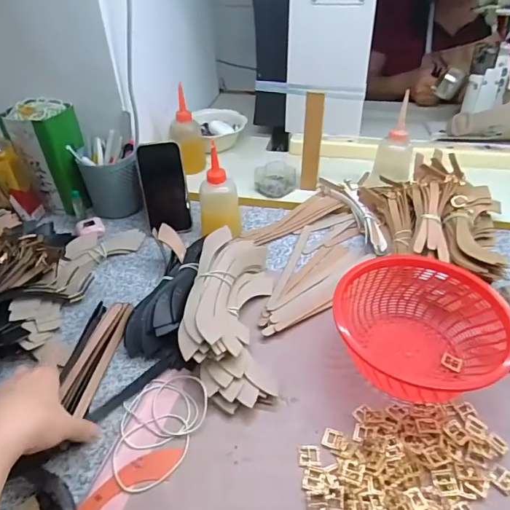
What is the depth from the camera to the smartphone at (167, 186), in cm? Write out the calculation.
Edges: (160, 142), (177, 231)
Actual span parallel to the image plane ~ 14.9 cm
Span in pixels = sqrt((177 - 160)**2 + (231 - 142)**2) = 91 px
Focal length ~ 410 px
Depth = focal length * actual span / span in pixels = 410 * 14.9 / 91 = 67.1 cm
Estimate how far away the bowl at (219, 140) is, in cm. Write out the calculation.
Edges: (193, 118), (247, 118)
Actual span parallel to the image plane ~ 12.1 cm
Span in pixels = 247 - 193 = 54 px
Depth = focal length * actual span / span in pixels = 410 * 12.1 / 54 = 91.9 cm
